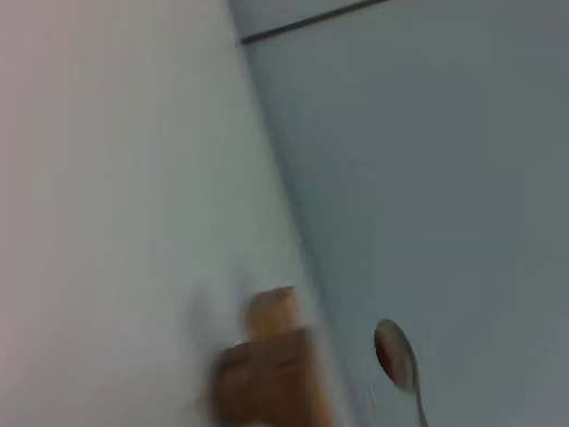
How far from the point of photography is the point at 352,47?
0.45 m

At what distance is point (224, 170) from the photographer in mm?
289

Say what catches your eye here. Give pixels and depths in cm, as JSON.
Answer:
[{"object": "blurred brown block", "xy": [278, 383], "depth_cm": 18.1}]

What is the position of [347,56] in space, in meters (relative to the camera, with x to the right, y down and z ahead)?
(0.042, -0.104, 0.448)

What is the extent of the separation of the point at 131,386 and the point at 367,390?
0.44 metres

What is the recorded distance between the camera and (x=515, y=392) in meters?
0.55

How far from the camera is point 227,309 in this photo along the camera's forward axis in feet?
0.76

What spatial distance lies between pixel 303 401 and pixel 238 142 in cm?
18.9

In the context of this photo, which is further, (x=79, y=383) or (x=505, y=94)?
(x=505, y=94)

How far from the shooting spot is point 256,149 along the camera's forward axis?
0.40 meters

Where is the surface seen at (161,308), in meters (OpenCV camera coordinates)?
(-0.031, 0.024, 0.169)

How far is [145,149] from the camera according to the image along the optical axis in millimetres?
188

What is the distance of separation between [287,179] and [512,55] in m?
0.17

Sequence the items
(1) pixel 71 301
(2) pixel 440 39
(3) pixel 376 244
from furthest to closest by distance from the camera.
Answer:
(3) pixel 376 244 > (2) pixel 440 39 > (1) pixel 71 301

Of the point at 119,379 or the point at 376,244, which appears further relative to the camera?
the point at 376,244

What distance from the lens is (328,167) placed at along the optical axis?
1.577ft

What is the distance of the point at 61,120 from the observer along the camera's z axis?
139mm

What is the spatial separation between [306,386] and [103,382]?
6.7cm
